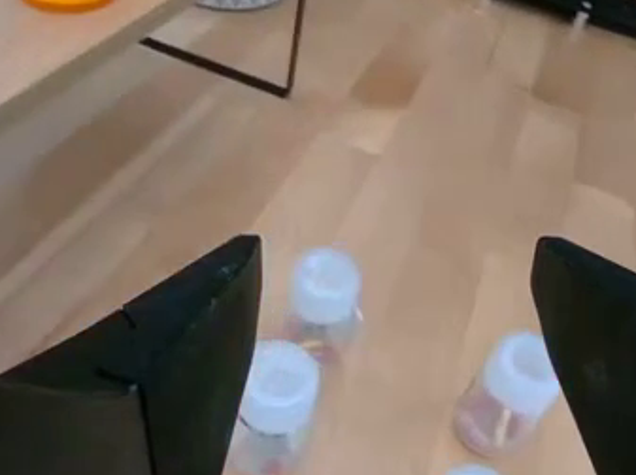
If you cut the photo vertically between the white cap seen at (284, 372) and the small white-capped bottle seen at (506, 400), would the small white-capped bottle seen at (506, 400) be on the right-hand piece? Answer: yes
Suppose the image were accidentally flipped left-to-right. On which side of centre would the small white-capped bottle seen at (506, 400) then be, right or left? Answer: left
